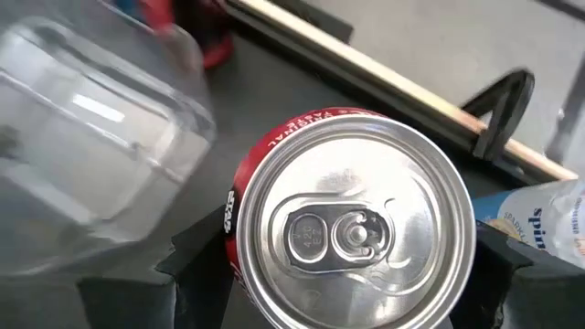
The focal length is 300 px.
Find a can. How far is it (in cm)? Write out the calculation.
Position in the image: (350, 225)
Opposite edges: (225, 217), (473, 217)
Apparent span = 473 − 225 = 248 px
True span ≈ 6.3 cm
Distance = focal length × true span / apparent span = 300 × 6.3 / 248 = 7.6 cm
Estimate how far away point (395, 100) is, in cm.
27.8
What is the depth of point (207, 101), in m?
0.281
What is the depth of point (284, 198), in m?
0.074
